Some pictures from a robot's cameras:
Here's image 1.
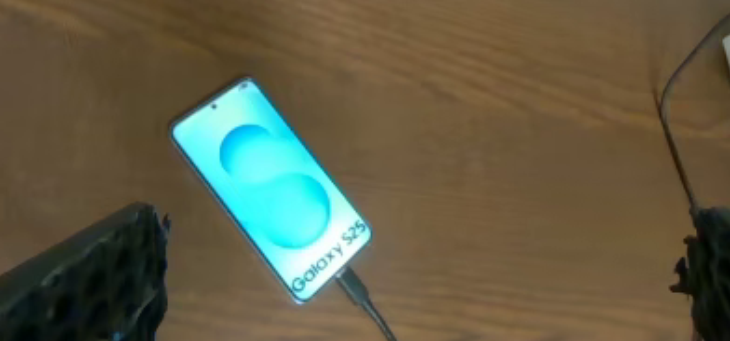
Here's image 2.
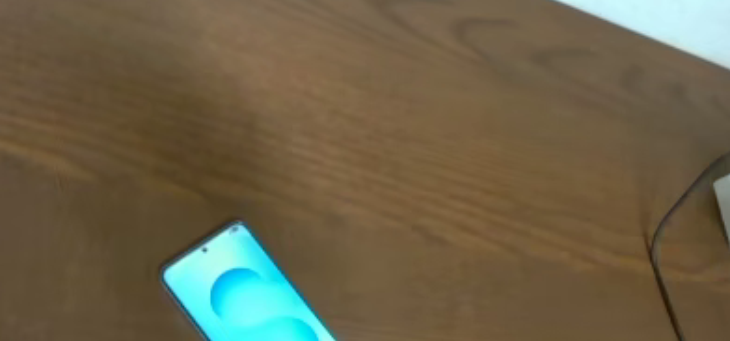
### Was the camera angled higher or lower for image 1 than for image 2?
lower

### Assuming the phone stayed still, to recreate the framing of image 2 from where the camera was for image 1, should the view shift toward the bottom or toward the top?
toward the top

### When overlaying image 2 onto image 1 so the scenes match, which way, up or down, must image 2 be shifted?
up

